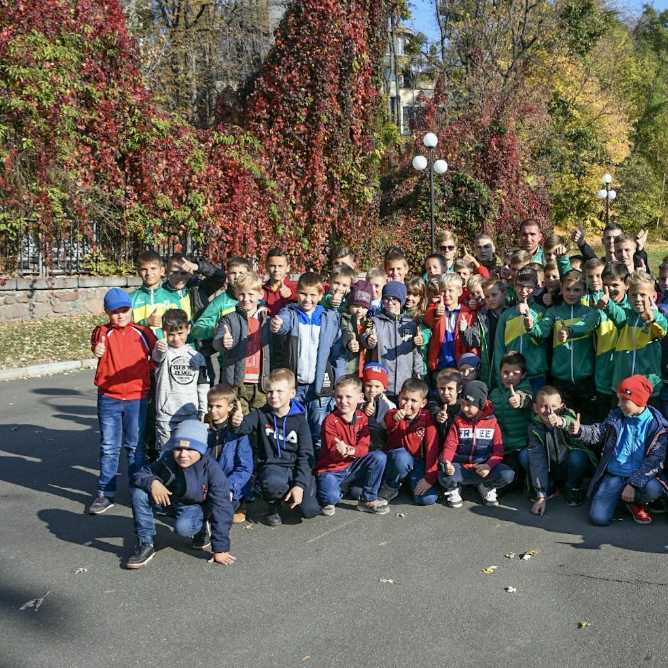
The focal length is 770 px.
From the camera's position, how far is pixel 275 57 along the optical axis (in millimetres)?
19703

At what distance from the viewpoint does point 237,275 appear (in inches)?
263

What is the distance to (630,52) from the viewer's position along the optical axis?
50.5m

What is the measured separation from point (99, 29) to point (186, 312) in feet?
39.8

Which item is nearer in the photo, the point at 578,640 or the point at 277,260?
the point at 578,640

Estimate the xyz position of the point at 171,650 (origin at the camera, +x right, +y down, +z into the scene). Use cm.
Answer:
(-81, 158, 383)

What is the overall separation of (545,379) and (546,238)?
2703 millimetres

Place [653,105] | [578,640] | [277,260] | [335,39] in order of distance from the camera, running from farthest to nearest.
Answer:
[653,105]
[335,39]
[277,260]
[578,640]

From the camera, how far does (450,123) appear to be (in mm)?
30734

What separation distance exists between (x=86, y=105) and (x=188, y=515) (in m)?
13.6

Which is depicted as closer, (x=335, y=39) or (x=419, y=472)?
(x=419, y=472)

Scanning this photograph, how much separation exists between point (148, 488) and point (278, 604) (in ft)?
3.99

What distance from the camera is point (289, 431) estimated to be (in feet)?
19.1

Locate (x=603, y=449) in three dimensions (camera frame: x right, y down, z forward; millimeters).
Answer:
(2047, 874, 5824)

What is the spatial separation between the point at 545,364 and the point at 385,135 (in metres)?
25.7

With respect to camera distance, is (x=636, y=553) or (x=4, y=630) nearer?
(x=4, y=630)

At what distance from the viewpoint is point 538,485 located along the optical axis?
233 inches

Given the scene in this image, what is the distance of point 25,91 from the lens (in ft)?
47.8

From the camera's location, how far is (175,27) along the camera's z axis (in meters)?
26.0

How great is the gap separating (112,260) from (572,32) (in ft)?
101

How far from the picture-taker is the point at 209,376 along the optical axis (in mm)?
6500

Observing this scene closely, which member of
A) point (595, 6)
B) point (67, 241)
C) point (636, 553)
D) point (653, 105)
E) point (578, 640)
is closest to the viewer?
point (578, 640)

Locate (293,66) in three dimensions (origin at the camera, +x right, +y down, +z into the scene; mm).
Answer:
(-1031, -6804, 19500)
